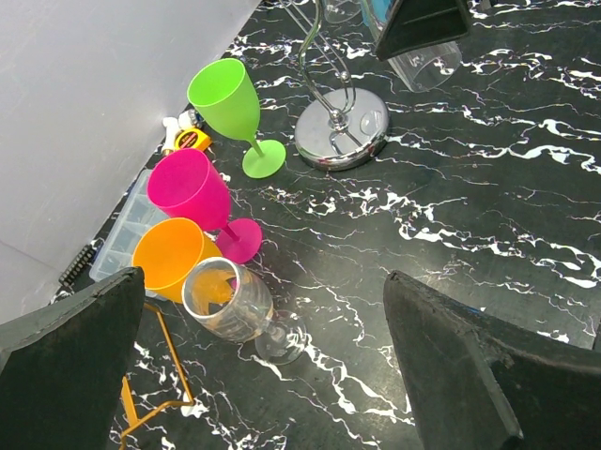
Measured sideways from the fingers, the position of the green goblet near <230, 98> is 4.5cm left.
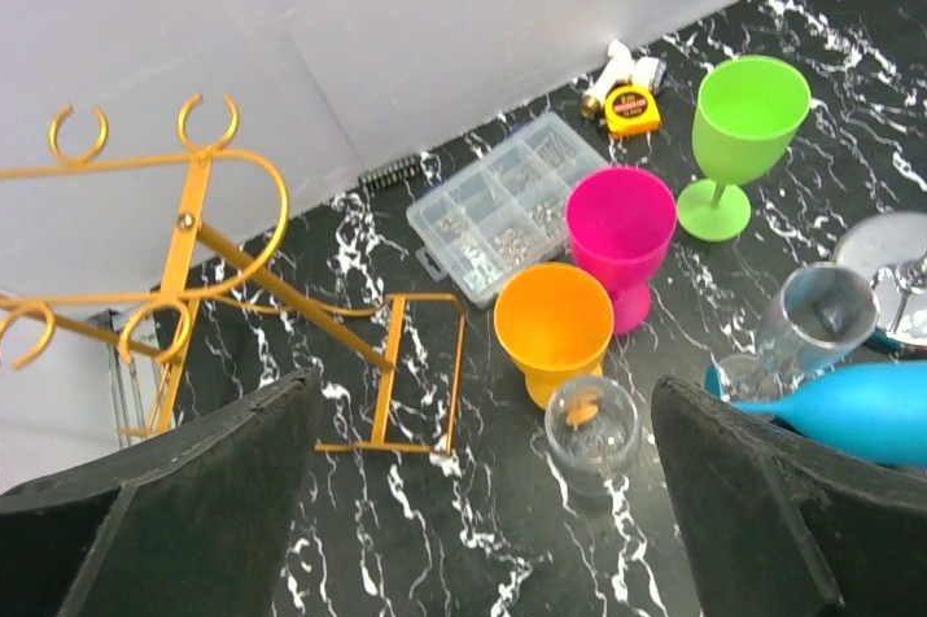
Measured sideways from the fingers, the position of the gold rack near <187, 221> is 14.5cm left.
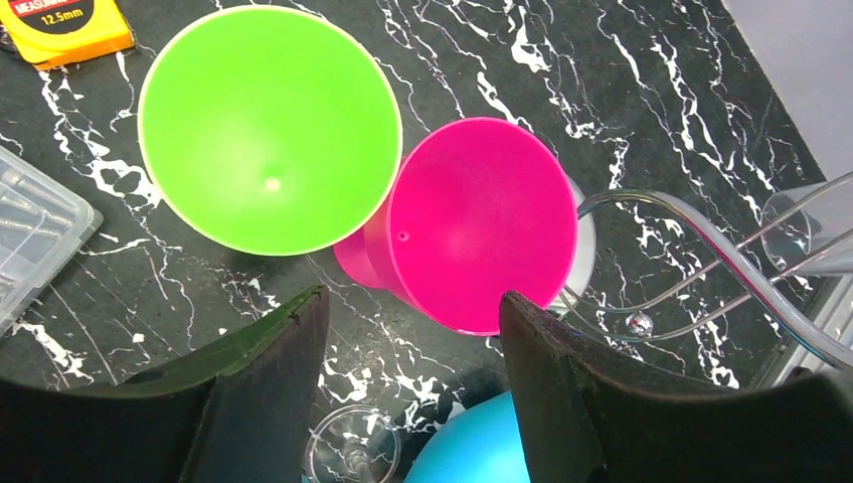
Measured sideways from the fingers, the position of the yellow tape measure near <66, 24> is 19.8cm left.
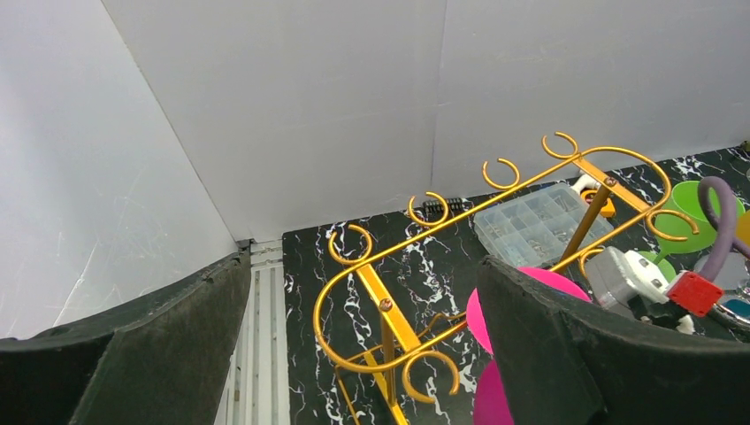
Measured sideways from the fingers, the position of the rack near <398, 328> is 2.3cm right.
